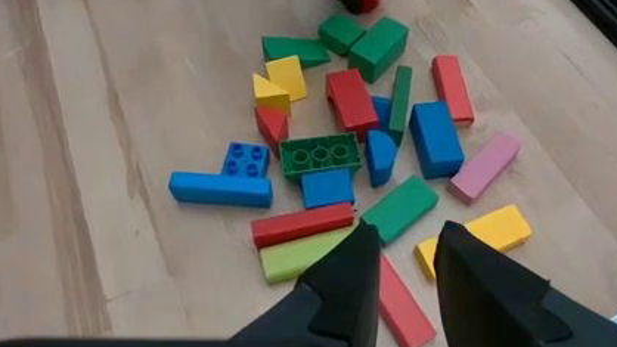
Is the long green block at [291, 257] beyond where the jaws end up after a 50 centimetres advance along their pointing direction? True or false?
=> false
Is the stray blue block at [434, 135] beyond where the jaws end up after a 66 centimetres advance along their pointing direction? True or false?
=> false
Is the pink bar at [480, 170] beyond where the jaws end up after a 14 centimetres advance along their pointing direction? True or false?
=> true
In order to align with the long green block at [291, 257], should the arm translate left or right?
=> left
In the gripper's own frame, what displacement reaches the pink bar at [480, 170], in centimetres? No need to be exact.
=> right 8, down 10 and forward 28
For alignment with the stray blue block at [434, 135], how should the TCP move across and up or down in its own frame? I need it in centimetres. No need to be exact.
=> right 5 and down 7
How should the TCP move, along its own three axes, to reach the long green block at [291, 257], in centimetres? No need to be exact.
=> left 7, down 13 and forward 20
